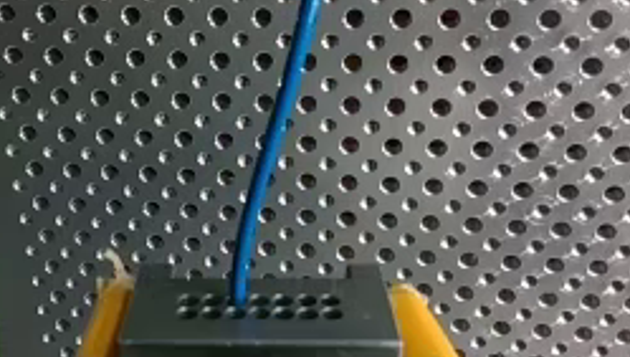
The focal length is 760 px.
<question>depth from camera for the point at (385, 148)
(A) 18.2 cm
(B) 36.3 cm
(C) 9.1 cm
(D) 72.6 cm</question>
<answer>B</answer>
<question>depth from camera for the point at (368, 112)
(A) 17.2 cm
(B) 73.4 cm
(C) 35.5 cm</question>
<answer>C</answer>
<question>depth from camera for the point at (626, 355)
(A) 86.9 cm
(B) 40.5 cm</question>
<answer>B</answer>
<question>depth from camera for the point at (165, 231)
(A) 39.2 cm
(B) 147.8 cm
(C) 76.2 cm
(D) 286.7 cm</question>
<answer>A</answer>
